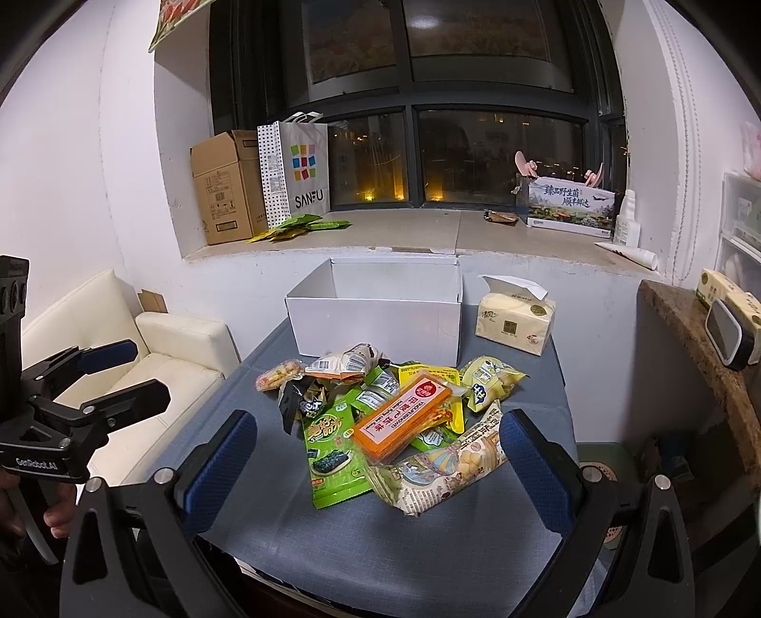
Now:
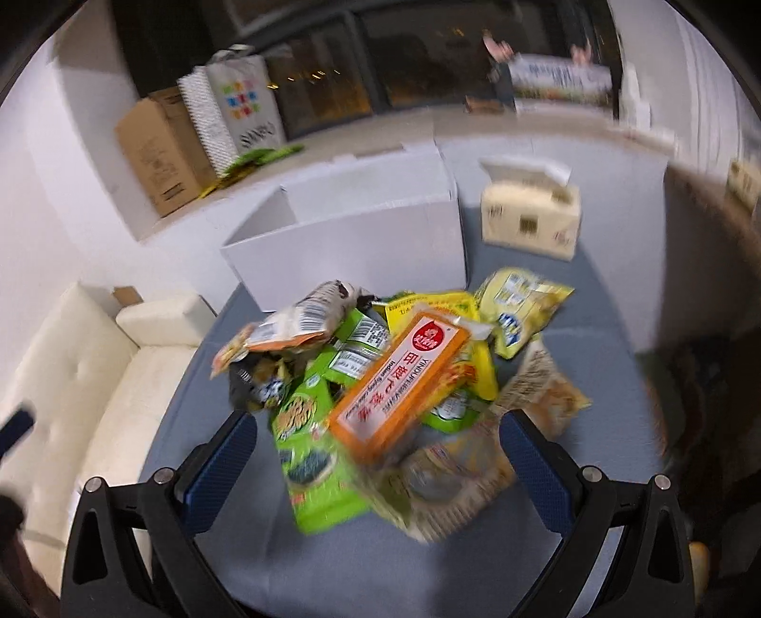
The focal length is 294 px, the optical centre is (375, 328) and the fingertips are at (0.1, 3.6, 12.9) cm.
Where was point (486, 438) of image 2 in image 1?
[454, 454]
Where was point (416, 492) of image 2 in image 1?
[406, 477]
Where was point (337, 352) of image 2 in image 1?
[362, 391]
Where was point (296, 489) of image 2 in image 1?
[317, 475]
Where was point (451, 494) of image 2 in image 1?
[427, 482]
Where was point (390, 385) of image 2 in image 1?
[397, 414]
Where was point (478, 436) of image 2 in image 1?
[448, 452]
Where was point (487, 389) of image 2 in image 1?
[458, 427]
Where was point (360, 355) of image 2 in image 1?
[378, 395]
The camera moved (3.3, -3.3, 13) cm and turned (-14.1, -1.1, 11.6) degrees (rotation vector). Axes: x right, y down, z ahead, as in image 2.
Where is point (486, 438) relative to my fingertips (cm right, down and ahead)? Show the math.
In image 1: (454, 454)
Lens distortion: large, but it mostly cancels out here
Without the rotation = (454, 454) rotated by (14.1, 1.1, -11.6) degrees = (470, 359)
Disparity in y = 359 − 438 = -79 px
Pixels from centre = 359 − 328 = 31 px
Depth = (focal length × move down − pixels from centre × move ahead) / disparity = (294 × (-3.3) − 31 × 13) / (-79) = (-970.2 − 403) / (-79) = -1373.2 / (-79) = 17.4 cm
Right of the camera ≈ 7.3 cm
Down from the camera ≈ 7.1 cm
Offset = (right, down, depth) − fingertips = (7.3, 7.1, 17.4) − (0.1, 3.6, 12.9) = (7.2, 3.5, 4.5) cm
Between the fingers? no
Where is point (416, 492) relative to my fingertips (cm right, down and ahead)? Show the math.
In image 1: (406, 477)
Lens distortion: large, but it mostly cancels out here
Without the rotation = (406, 477) rotated by (14.1, 1.1, -11.6) degrees = (429, 387)
Disparity in y = 387 − 492 = -105 px
Pixels from centre = 387 − 328 = 59 px
Depth = (focal length × move down − pixels from centre × move ahead) / disparity = (294 × (-3.3) − 59 × 13) / (-105) = (-970.2 − 767) / (-105) = -1737.2 / (-105) = 16.5 cm
Right of the camera ≈ 2.6 cm
Down from the camera ≈ 10.4 cm
Offset = (right, down, depth) − fingertips = (2.6, 10.4, 16.5) − (0.1, 3.6, 12.9) = (2.5, 6.8, 3.6) cm
Between the fingers? no
